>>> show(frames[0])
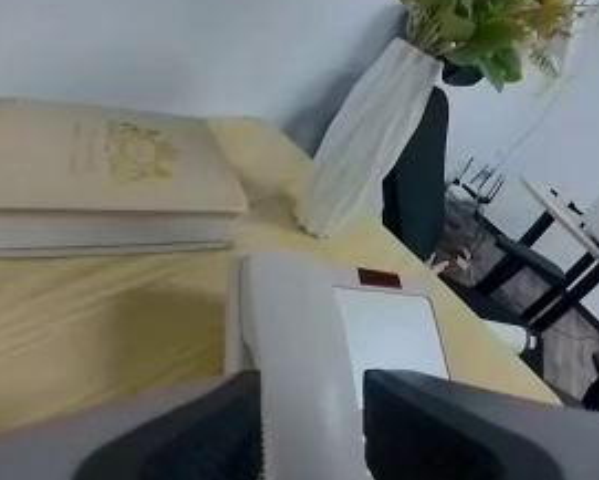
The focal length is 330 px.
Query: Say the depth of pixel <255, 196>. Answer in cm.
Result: 37.8 cm.
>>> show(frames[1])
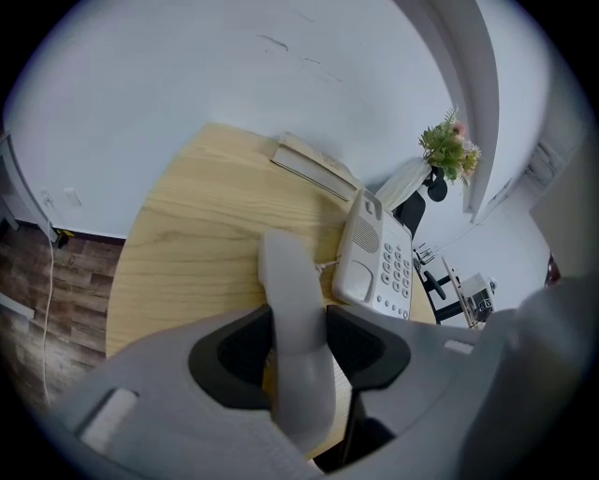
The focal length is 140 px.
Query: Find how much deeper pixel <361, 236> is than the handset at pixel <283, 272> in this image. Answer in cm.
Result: 8.8 cm.
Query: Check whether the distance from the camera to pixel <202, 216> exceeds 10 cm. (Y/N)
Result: Y.
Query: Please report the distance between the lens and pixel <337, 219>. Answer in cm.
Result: 28.1 cm.
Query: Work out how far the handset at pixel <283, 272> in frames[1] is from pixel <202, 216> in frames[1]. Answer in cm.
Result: 11.6 cm.
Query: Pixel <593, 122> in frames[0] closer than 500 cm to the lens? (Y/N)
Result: Y.
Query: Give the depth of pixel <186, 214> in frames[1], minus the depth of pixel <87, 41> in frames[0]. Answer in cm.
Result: -14.2 cm.
